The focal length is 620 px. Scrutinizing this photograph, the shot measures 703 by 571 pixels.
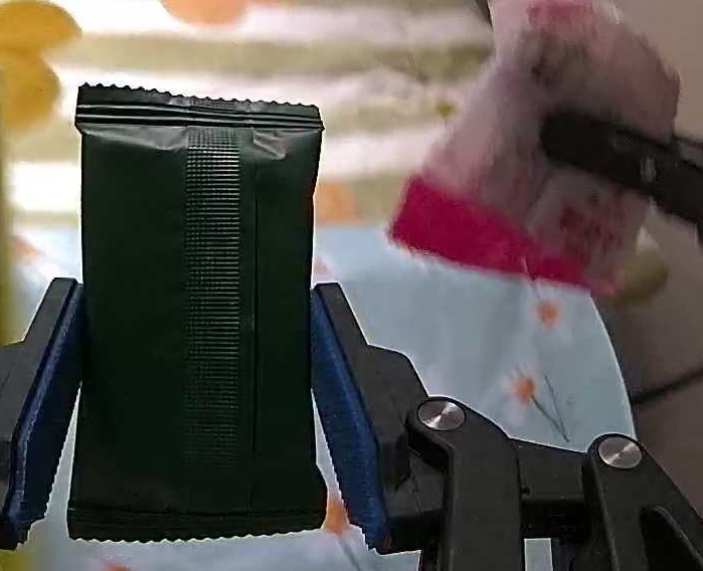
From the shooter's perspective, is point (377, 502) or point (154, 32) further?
point (154, 32)

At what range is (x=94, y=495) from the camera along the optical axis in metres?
0.109

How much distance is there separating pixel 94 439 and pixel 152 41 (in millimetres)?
747

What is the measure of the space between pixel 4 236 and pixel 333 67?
2.278ft

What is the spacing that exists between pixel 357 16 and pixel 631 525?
951mm

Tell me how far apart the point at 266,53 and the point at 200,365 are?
30.36 inches

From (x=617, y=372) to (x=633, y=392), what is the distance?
559mm

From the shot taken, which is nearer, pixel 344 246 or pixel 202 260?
pixel 202 260

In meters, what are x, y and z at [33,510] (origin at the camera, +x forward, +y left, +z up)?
(0.071, 0.039, -0.032)

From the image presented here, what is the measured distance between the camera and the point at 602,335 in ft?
1.662

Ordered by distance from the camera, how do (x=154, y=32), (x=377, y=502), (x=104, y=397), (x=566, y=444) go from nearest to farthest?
1. (x=377, y=502)
2. (x=104, y=397)
3. (x=566, y=444)
4. (x=154, y=32)

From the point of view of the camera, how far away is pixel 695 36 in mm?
812

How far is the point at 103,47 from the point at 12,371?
0.741 meters

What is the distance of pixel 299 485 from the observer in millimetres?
121

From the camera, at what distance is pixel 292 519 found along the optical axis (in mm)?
121

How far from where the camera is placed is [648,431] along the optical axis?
0.936 metres

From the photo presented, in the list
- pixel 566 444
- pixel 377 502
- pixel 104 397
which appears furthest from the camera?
pixel 566 444

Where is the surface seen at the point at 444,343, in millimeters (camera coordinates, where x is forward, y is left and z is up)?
(465, -71, -45)

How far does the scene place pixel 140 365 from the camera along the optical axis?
112 mm

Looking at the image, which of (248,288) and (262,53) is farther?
(262,53)

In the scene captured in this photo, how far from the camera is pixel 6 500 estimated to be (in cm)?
6.4

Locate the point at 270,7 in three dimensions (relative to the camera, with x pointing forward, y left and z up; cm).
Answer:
(84.6, 11.2, 41.0)

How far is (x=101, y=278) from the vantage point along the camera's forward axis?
0.364 ft
